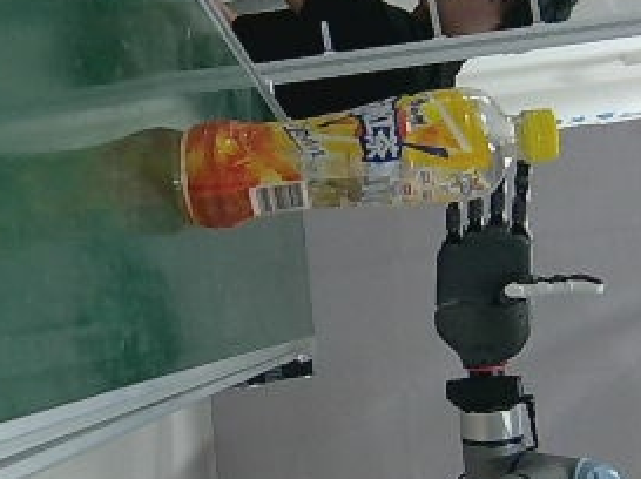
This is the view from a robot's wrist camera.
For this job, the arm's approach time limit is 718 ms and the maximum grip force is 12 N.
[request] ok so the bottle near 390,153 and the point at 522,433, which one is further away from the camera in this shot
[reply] point at 522,433
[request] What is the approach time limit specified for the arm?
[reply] 718 ms
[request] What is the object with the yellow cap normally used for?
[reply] It is normally used for holding a beverage.
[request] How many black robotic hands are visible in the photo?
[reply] There is one black robotic hand visible.
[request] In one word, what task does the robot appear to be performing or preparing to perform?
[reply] Grasping
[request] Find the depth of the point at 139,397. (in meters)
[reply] 0.483
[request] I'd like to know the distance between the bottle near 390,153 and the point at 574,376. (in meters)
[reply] 1.047
